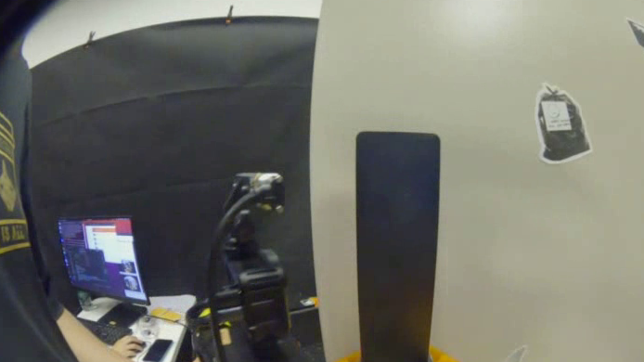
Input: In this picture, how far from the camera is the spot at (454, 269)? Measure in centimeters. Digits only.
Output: 12.1
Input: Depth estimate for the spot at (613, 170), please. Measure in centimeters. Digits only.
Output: 10.4
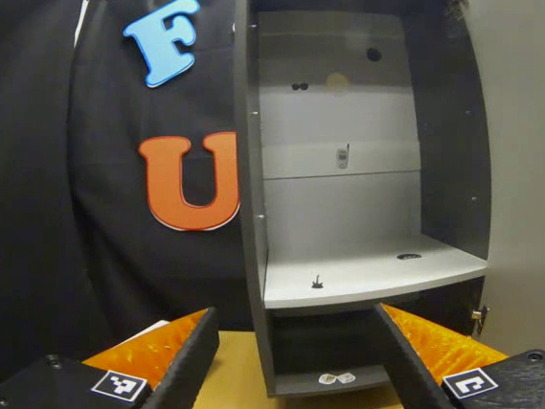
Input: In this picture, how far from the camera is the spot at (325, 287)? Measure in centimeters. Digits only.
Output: 19.8
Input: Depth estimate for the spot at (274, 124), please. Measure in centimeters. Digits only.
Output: 30.0
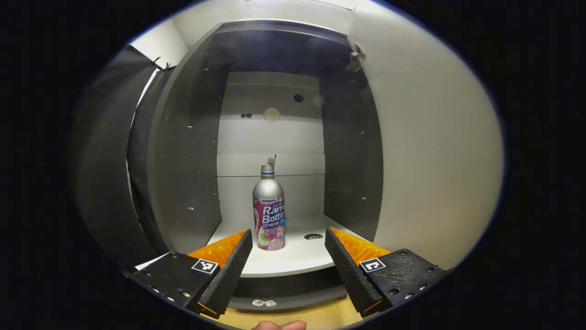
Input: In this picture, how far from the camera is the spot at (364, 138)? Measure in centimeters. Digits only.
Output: 29.6
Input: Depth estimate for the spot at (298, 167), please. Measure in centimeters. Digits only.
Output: 48.4
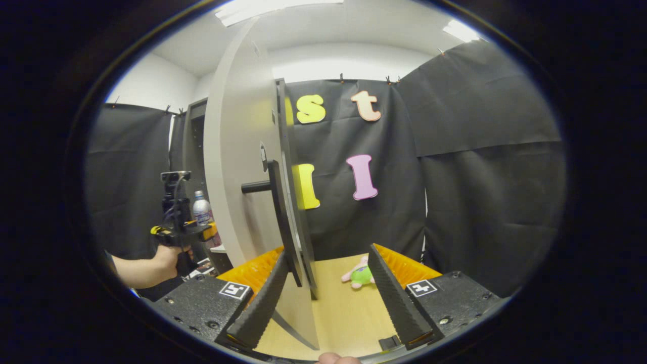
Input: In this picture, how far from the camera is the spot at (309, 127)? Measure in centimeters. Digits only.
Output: 107.7
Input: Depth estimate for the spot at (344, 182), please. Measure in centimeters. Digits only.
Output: 106.0
